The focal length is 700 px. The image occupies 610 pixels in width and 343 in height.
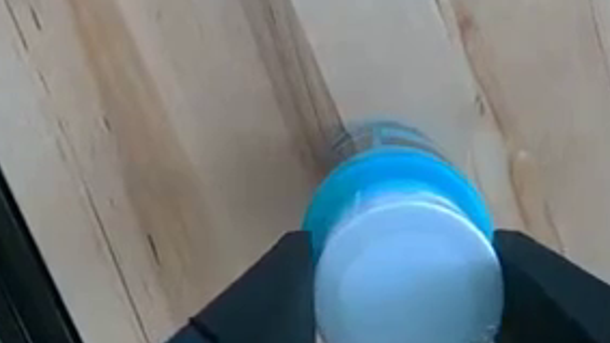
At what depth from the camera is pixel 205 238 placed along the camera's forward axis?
199mm

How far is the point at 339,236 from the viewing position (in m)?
0.096

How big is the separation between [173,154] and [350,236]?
0.110 meters

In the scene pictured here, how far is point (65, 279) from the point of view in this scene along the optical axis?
20.4 centimetres

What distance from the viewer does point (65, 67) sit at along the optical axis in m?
0.195

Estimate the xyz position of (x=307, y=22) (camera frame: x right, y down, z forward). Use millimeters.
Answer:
(1, -40, 188)

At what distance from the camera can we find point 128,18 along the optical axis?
7.54 inches

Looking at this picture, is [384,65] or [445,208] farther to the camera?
[384,65]

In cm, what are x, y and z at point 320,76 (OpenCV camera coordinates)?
(0.4, -2.6, 19.0)

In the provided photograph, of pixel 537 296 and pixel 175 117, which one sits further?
pixel 175 117

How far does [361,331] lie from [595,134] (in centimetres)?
12.0

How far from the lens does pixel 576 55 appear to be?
184 millimetres

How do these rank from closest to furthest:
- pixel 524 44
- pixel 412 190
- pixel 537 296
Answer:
pixel 537 296 < pixel 412 190 < pixel 524 44

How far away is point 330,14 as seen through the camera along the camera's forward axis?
187 mm

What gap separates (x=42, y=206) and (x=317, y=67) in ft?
0.285

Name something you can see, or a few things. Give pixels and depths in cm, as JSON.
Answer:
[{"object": "white cap", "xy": [399, 266], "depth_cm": 9.5}]

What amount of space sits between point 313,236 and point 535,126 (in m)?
0.103

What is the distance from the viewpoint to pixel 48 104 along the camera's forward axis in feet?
0.645
